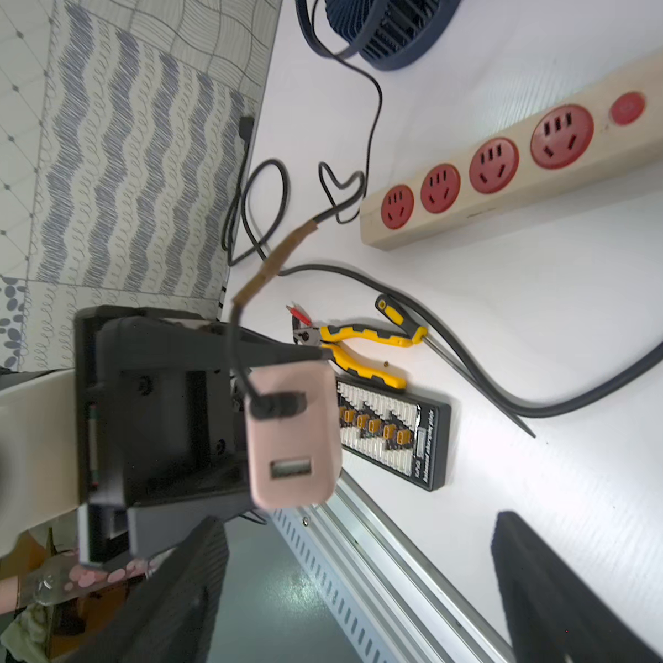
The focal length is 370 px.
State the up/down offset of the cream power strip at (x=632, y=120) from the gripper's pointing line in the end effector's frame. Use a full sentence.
From the hand camera's perspective, the cream power strip is offset from the gripper centerline by 0.091 metres up.
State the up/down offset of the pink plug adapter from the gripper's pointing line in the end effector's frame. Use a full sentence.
From the hand camera's perspective, the pink plug adapter is offset from the gripper centerline by 0.007 metres up.
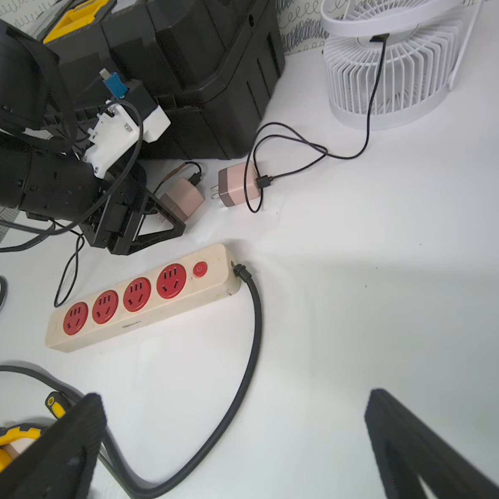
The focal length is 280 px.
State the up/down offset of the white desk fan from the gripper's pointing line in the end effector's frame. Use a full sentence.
From the hand camera's perspective, the white desk fan is offset from the gripper centerline by 0.124 metres up.
